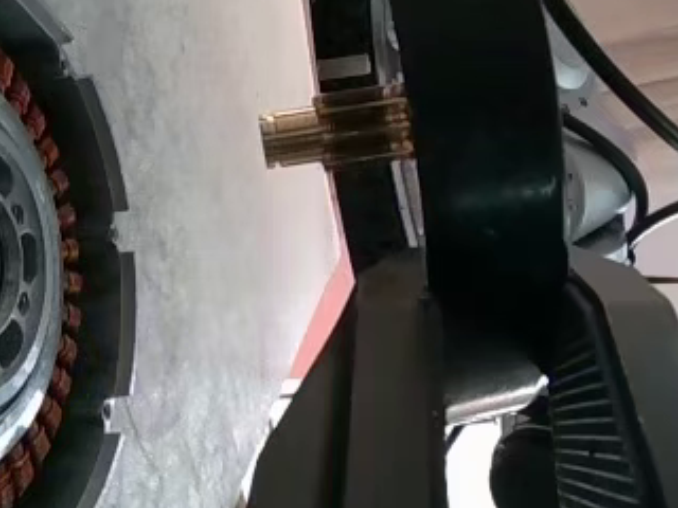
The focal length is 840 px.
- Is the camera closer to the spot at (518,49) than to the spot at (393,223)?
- yes
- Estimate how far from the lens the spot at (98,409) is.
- 0.163 m
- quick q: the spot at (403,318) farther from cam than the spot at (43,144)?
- no
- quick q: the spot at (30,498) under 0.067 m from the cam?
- no
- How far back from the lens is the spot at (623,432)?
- 0.066 m
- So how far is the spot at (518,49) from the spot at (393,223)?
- 0.092 m
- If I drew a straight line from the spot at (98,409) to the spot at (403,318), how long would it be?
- 0.100 m
